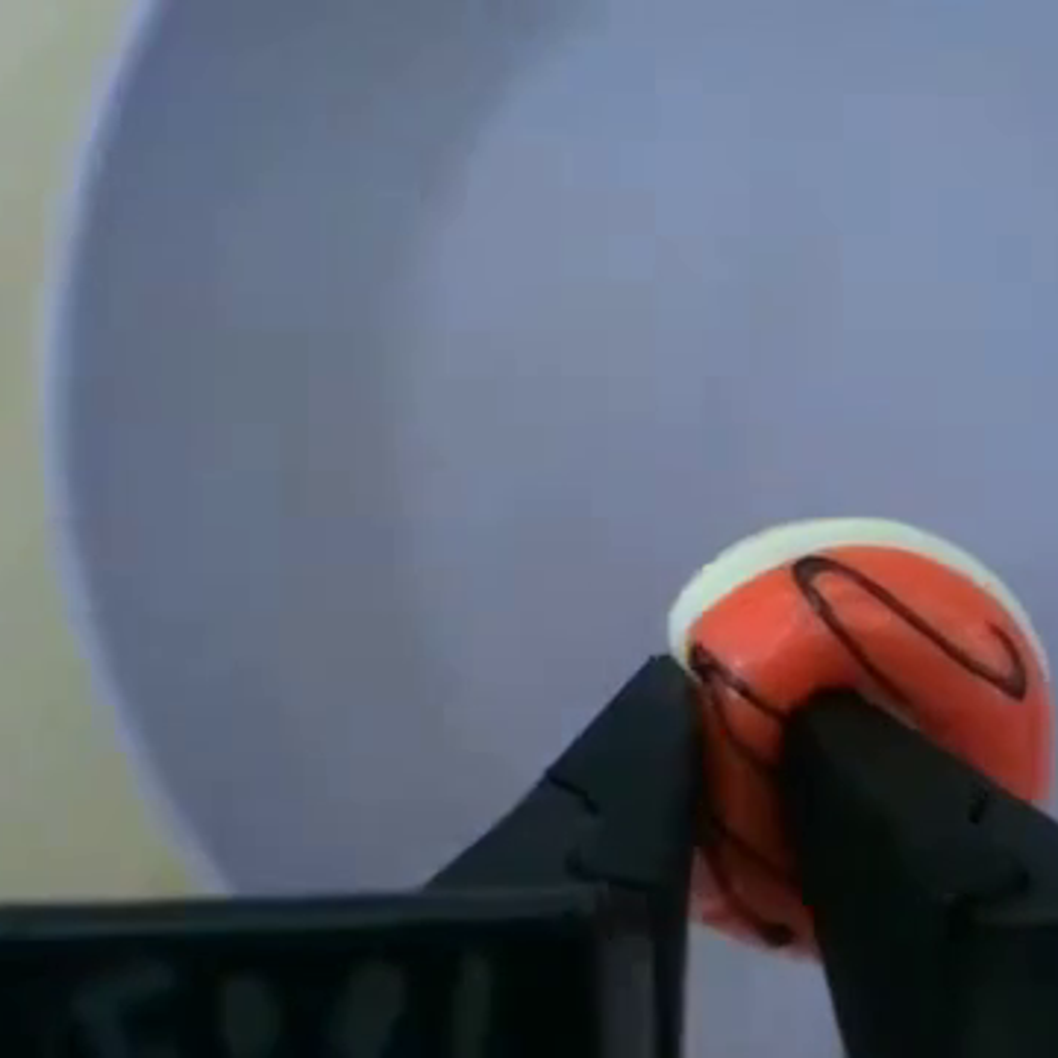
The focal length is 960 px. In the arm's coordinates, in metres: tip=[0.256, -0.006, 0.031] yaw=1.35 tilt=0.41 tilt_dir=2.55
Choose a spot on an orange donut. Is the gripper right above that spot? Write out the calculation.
Orange donut: pixel (841, 603)
Where the gripper would land: (751, 704)
Offset right in the image ≈ 0.006 m
Offset up in the image ≈ 0.013 m
Image right, in the arm's axes = (cos(yaw), sin(yaw)) = (cos(1.35), sin(1.35)) = (0.219, 0.976)
Image up, in the arm's axes = (-sin(yaw), cos(yaw)) = (-0.976, 0.219)
Move = offset right · image right + offset up · image up = 0.006 · (0.219, 0.976) + 0.013 · (-0.976, 0.219) = (-0.011, 0.009) m
New position = tip + move = (0.256, -0.006) + (-0.011, 0.009) = (0.245, 0.003) m
Length of the move = √((-0.011)² + 0.009²) = 0.014 m
Lined up (within 0.02 m)? 0.014 < 0.02, so yes
